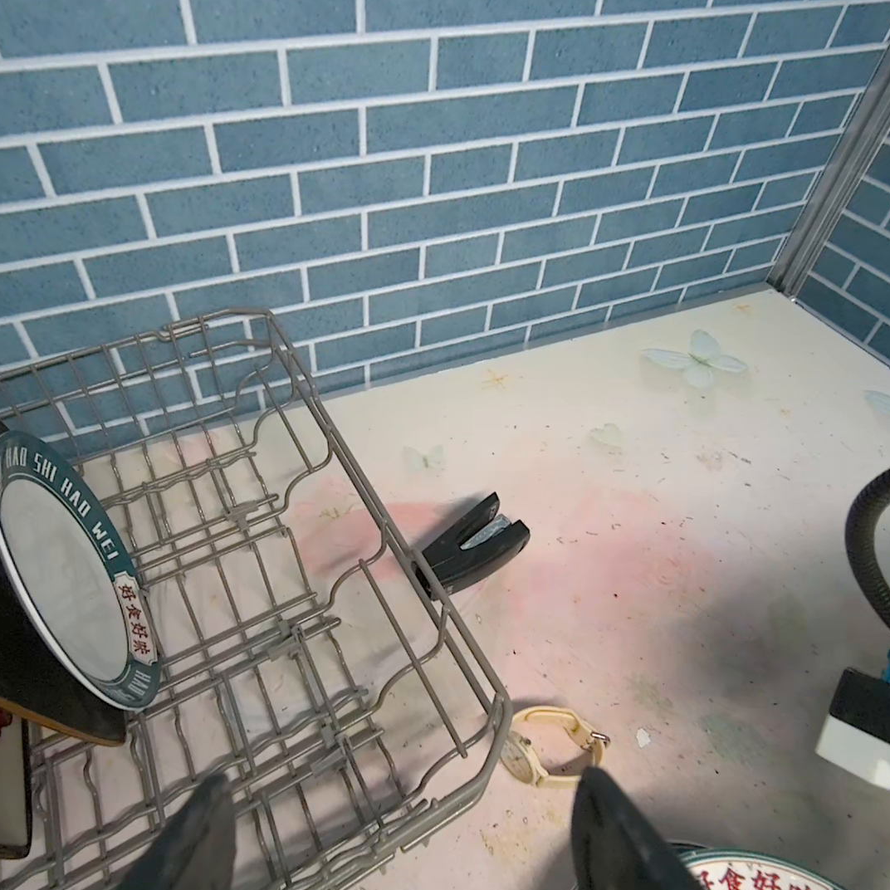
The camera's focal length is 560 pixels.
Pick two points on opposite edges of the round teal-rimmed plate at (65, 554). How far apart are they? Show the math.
Actual span: about 17.6 cm
Opposite edges: (0, 435), (142, 708)
Span in pixels = sqrt((142 - 0)^2 + (708 - 435)^2) = 308 px
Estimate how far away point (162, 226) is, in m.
0.465
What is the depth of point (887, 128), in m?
0.675
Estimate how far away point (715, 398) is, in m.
0.613
